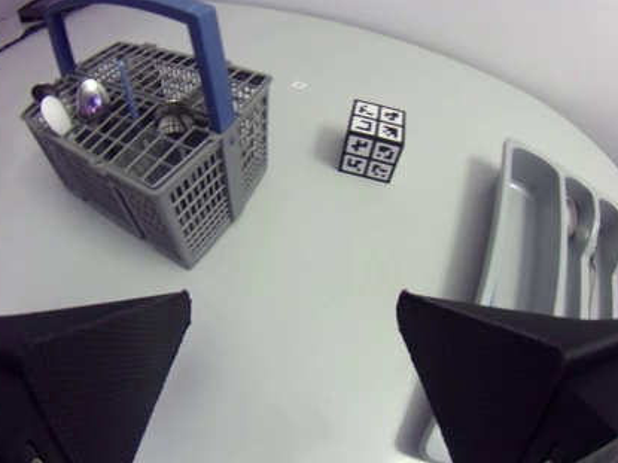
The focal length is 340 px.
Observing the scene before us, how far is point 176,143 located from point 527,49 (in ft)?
2.145

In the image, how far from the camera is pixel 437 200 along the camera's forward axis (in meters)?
0.363

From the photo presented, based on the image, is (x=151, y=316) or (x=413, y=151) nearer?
(x=151, y=316)

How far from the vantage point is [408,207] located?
13.95 inches

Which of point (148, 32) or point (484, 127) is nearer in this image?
point (484, 127)

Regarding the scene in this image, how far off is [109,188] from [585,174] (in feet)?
2.181

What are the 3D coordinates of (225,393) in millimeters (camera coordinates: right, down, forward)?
(-65, 130, 241)

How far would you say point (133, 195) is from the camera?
0.722 feet

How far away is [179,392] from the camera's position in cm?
23.7

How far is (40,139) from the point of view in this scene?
236 mm

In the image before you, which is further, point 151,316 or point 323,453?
point 323,453

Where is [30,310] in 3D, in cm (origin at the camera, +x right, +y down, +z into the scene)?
(-27.8, 8.5, 24.9)

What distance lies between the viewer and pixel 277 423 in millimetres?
233

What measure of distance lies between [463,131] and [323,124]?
0.678 ft

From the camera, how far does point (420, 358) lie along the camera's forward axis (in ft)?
0.292

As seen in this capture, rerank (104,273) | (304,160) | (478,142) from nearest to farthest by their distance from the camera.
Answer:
1. (104,273)
2. (304,160)
3. (478,142)

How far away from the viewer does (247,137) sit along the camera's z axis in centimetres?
27.1

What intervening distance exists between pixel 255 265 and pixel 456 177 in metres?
0.263

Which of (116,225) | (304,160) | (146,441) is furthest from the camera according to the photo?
(304,160)

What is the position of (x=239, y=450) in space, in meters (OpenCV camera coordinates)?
(-0.052, 0.170, 0.218)

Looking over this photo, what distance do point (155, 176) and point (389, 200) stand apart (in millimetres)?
242

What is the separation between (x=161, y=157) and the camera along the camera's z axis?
0.220 meters

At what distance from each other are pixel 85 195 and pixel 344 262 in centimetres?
27.6
